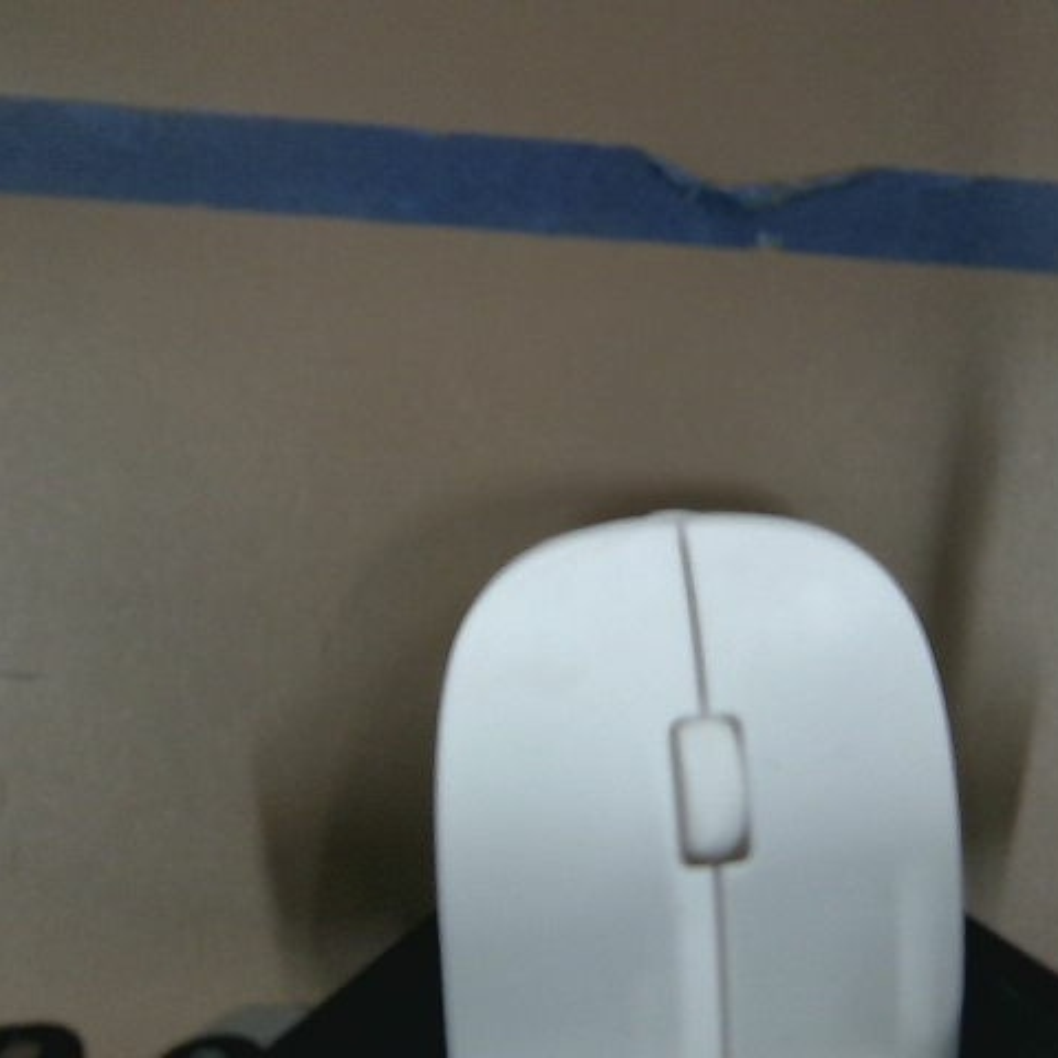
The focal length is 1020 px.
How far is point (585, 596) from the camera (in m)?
0.10
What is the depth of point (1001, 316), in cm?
11.7
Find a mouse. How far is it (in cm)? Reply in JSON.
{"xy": [699, 847], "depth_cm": 9.9}
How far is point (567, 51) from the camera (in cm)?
10.8
